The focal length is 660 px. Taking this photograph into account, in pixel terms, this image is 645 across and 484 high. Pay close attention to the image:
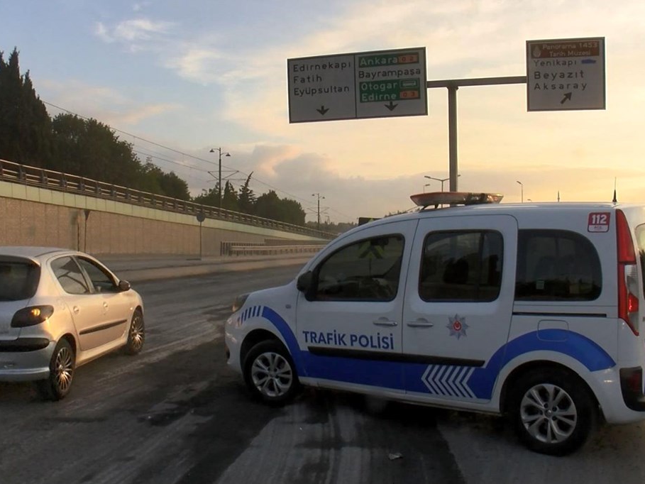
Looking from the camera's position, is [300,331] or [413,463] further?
[300,331]

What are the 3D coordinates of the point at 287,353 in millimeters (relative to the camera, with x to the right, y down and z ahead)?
(-345, 1112, 6550)

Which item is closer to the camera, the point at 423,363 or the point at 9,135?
the point at 423,363

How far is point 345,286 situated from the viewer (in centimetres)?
620

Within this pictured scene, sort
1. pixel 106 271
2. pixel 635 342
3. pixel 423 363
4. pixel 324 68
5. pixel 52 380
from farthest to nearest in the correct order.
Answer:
pixel 324 68 → pixel 106 271 → pixel 52 380 → pixel 423 363 → pixel 635 342

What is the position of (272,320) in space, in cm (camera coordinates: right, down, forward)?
(-50, 79, 664)

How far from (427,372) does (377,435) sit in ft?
2.29

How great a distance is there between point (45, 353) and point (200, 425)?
1.77m

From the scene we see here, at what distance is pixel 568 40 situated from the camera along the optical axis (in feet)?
50.1

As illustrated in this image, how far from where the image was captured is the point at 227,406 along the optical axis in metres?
6.65

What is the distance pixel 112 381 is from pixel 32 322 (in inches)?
61.7

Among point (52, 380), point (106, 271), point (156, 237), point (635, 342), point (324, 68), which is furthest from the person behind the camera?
point (156, 237)

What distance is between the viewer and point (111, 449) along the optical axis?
5.31m

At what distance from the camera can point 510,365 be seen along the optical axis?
508cm

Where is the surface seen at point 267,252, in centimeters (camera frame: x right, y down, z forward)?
(-475, 90, 5746)

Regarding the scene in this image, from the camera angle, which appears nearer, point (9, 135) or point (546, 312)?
point (546, 312)

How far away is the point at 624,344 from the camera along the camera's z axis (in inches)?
185

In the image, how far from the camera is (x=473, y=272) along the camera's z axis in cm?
538

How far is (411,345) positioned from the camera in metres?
5.62

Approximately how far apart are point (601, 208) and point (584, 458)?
191cm

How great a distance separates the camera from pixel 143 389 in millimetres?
7360

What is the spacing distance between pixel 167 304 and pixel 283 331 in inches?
433

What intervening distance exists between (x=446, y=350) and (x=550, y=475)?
1241 mm
